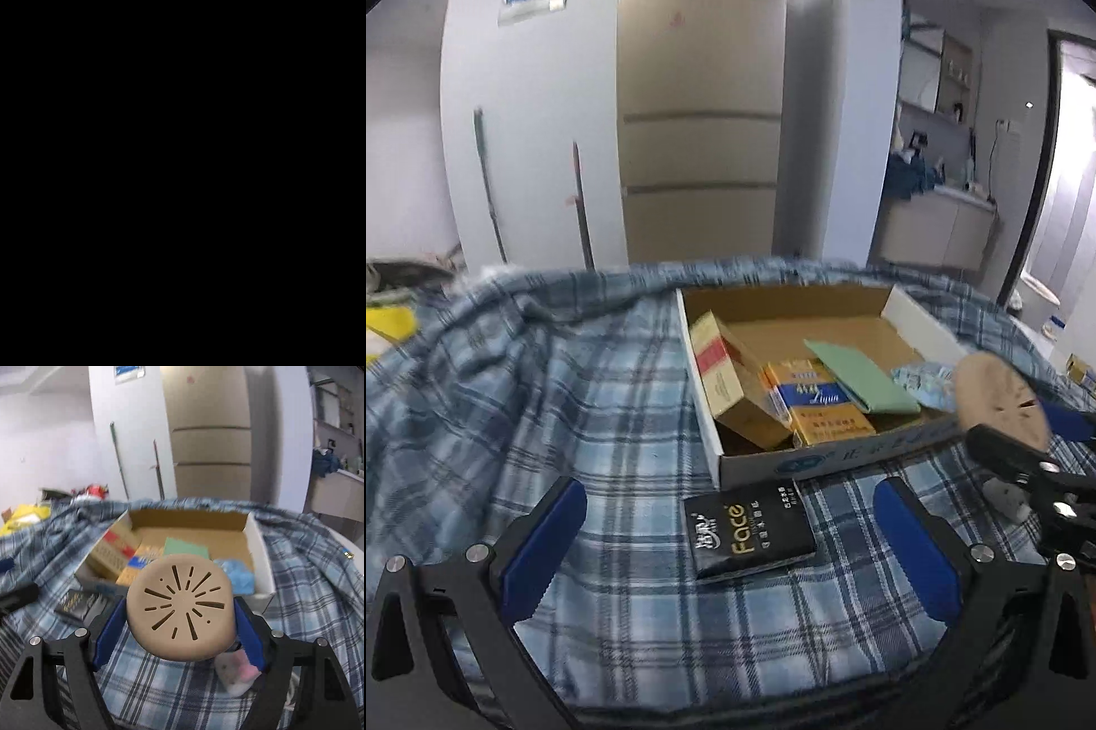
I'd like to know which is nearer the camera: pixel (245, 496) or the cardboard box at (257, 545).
The cardboard box at (257, 545)

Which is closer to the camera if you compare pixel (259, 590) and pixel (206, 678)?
Pixel (206, 678)

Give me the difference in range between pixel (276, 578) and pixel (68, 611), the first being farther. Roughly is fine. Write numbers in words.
Five centimetres

